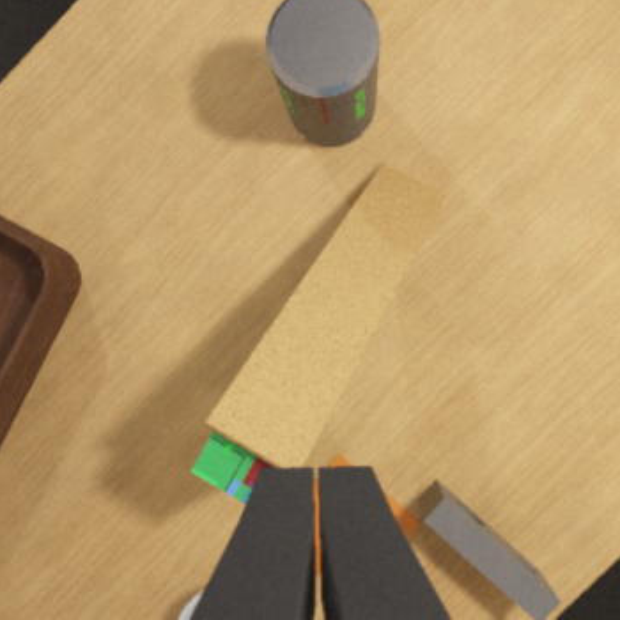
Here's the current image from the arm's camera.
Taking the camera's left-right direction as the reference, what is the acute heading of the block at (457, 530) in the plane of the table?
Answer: 41 deg
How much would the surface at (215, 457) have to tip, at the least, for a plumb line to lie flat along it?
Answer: 90 deg
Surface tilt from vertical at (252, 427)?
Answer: 50 deg
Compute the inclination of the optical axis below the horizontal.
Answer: 85 deg
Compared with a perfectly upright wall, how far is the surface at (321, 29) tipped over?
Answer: 90 deg
